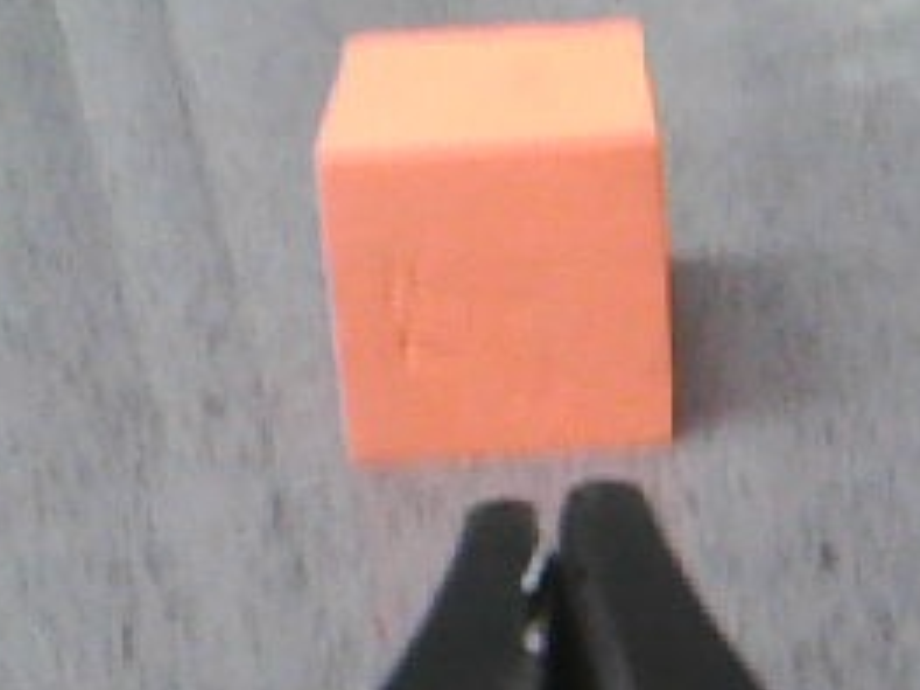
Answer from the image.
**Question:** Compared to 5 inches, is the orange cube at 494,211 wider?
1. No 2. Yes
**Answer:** 1

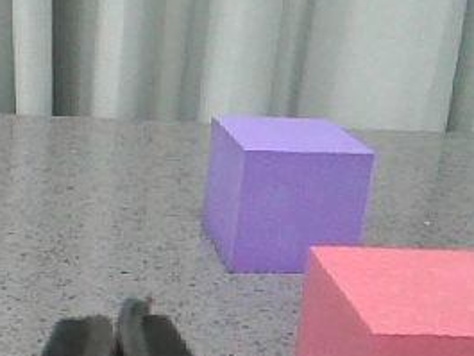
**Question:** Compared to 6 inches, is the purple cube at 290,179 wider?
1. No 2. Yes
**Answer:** 1

